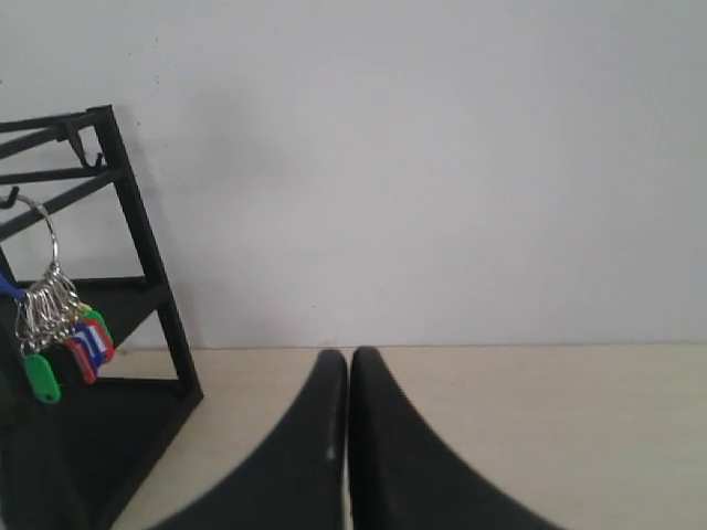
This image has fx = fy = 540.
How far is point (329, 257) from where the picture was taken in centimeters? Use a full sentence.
The distance from the camera to point (329, 257) is 73.1 cm.
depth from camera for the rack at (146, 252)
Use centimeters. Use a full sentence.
The depth of the rack at (146, 252) is 63.3 cm.
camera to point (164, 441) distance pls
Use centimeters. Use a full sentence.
In camera coordinates, point (164, 441) has a depth of 65.1 cm.
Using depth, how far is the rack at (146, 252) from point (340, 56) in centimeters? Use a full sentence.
Between the rack at (146, 252) and point (340, 56), the distance is 31.5 cm.
